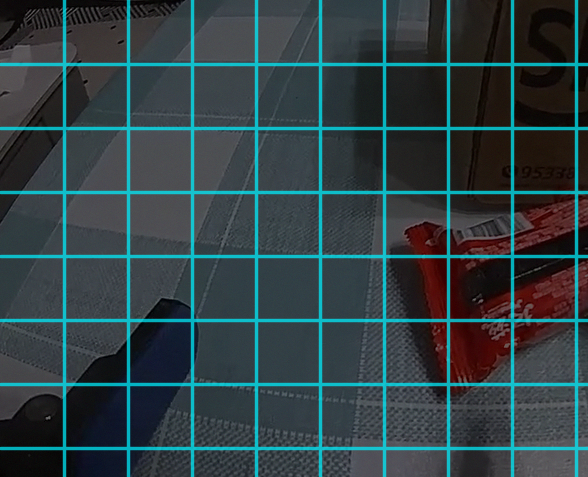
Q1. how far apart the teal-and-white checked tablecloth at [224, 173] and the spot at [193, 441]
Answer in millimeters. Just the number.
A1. 132

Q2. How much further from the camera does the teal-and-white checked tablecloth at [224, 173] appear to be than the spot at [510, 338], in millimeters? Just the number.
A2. 87

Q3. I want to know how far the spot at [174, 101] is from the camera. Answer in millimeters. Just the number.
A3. 293

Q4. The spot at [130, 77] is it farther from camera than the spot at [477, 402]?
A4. yes

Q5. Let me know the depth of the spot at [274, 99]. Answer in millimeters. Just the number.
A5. 284

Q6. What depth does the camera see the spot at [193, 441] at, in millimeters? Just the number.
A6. 152

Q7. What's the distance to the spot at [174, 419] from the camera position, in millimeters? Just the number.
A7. 159

